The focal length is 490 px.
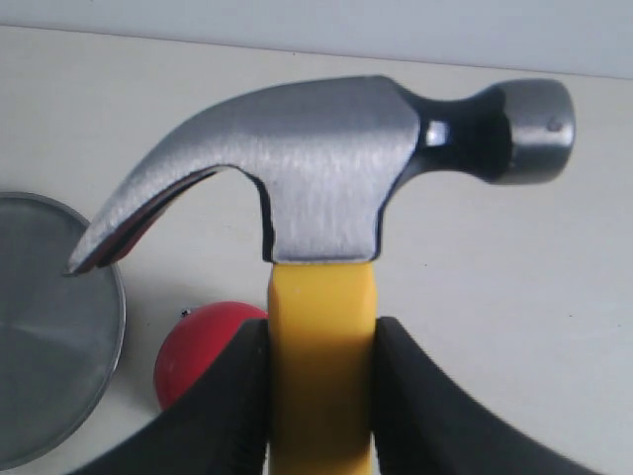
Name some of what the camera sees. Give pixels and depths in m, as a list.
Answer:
- hammer (326, 168): 0.090 m

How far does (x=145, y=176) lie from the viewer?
3.69 inches

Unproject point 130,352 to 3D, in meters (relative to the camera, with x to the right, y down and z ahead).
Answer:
(-0.141, 0.102, 0.373)

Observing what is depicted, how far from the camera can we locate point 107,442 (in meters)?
0.361

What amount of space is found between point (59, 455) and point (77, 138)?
0.250 meters

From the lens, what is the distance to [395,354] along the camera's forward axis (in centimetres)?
9.6

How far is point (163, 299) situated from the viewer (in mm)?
379

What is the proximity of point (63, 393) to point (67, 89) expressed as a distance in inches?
9.94

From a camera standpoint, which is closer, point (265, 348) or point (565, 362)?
point (265, 348)

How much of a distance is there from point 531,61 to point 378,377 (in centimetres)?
35.2

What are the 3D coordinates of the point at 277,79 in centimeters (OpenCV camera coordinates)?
(-3.2, -11.6, 41.1)

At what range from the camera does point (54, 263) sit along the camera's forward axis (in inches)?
15.20

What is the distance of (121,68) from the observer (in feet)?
1.406

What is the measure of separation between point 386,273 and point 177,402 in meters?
0.294

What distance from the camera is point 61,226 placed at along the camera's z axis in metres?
0.387

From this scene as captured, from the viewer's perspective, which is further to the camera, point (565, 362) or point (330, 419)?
point (565, 362)

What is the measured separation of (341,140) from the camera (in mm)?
89
